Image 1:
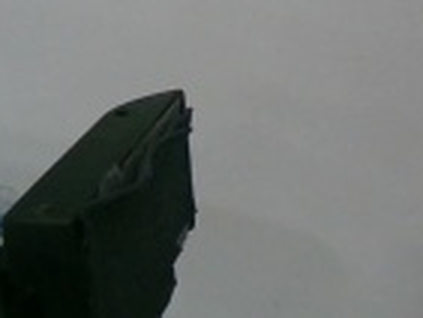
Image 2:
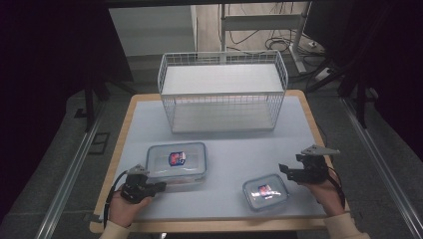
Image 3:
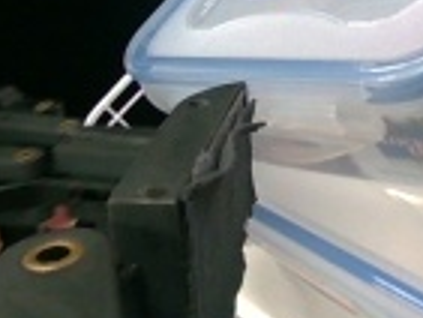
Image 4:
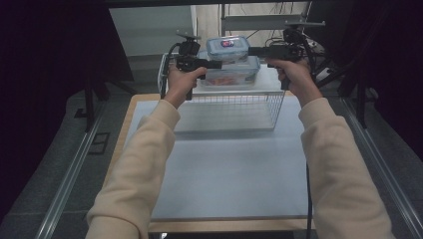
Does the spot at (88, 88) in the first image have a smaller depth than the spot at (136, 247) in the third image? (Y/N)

N.

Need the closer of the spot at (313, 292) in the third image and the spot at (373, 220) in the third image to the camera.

The spot at (373, 220) in the third image.

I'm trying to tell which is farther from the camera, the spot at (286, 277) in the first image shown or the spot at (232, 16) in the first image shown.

The spot at (232, 16) in the first image shown.

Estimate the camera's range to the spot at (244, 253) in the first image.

0.163 meters.

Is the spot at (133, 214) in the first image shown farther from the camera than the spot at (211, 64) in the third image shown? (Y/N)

N.

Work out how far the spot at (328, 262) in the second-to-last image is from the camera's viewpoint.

0.176 meters.

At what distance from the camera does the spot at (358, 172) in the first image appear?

0.164 meters.

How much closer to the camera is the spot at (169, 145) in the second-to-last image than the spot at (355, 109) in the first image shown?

0.086 meters.

